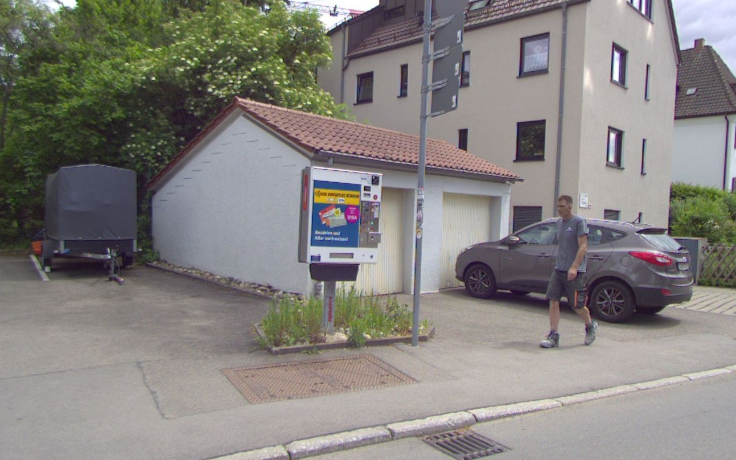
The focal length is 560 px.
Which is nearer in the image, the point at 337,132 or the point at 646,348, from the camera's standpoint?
the point at 646,348

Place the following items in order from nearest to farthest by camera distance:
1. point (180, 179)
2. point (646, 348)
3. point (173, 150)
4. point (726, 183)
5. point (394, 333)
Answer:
point (394, 333)
point (646, 348)
point (180, 179)
point (173, 150)
point (726, 183)

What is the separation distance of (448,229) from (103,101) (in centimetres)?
873

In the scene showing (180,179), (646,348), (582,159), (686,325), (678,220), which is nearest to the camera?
(646,348)

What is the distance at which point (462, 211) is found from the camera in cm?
1319

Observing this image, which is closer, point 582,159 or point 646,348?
point 646,348

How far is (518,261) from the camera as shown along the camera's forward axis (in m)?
10.8

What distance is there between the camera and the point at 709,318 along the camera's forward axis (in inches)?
402

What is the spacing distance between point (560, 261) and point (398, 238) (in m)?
4.39

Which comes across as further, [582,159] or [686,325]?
[582,159]

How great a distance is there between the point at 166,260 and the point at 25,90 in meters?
6.11

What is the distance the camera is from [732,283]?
599 inches

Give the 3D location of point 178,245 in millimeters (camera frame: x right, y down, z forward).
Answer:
(-4196, 326, 12215)

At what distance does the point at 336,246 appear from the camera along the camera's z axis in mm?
6287

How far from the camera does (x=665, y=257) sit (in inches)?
370

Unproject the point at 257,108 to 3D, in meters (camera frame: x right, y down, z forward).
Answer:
(-2.07, -2.18, 10.39)

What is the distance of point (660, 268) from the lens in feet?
30.6

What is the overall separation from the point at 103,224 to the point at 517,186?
13.5 meters

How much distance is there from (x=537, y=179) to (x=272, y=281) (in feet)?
39.0

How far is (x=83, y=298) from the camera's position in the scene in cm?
842

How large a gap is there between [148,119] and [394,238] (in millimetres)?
7175

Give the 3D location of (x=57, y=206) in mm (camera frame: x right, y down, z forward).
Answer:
(-5726, -423, 10092)

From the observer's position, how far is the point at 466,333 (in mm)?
7638
